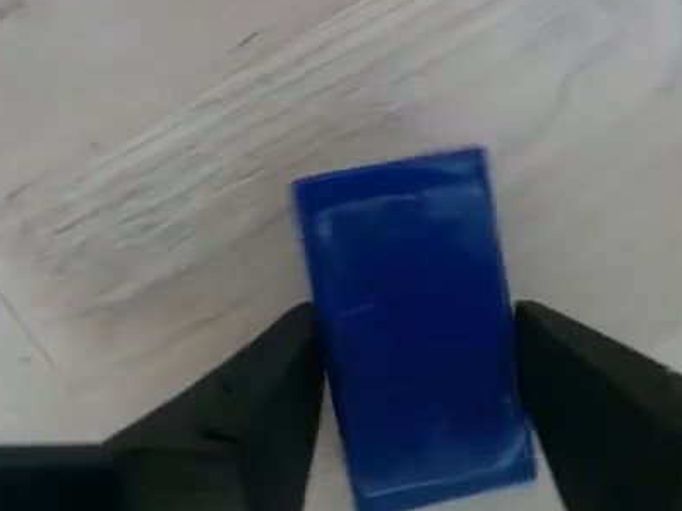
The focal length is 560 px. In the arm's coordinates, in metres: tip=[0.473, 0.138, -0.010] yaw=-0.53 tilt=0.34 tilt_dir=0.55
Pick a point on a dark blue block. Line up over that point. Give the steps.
Dark blue block: pixel (403, 254)
Where the gripper would land: (415, 320)
Error right in the picture: about -0.007 m
Error up in the picture: about 0.016 m
Picture right, in the arm's axes = (cos(yaw), sin(yaw)) = (cos(-0.53), sin(-0.53)) = (0.863, -0.506)
Picture up, in the arm's axes = (-sin(yaw), cos(yaw)) = (0.506, 0.863)
Move = error right * picture right + error up * picture up = -0.007 * (0.863, -0.506) + 0.016 * (0.506, 0.863) = (0.002, 0.017) m
Goal = tip + move = (0.473, 0.138) + (0.002, 0.017) = (0.475, 0.155) m
Length of the move = sqrt(0.002^2 + 0.017^2) = 0.017 m
Lined up to begin with (within 0.02 m)? 0.017 < 0.02, so yes
